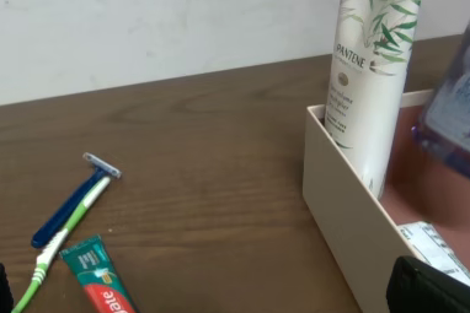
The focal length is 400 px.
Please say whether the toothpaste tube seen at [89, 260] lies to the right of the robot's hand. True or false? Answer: False.
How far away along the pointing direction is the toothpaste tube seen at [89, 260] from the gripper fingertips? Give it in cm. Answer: Around 16.5 cm.
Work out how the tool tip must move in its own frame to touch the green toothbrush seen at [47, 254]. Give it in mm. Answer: Left: 114 mm, down: 154 mm and forward: 177 mm.
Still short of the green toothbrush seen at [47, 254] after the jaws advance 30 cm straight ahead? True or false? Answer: False.
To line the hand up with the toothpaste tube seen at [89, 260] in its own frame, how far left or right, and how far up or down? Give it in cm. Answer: Left: 7.7 cm and down: 14.9 cm.
